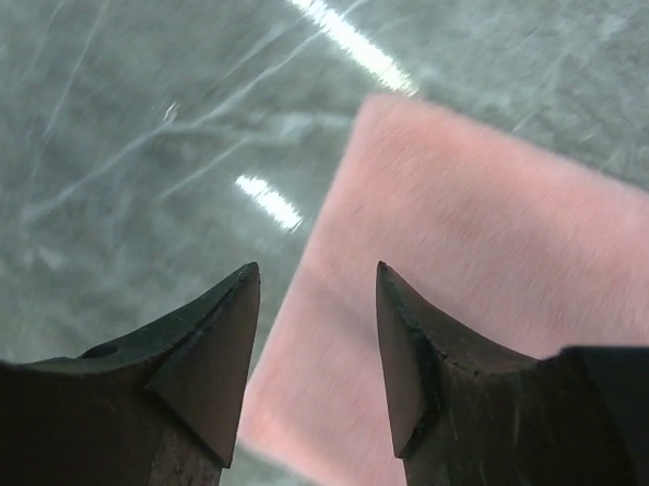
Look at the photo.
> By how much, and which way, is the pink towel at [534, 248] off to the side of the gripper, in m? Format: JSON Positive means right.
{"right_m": 0.095}
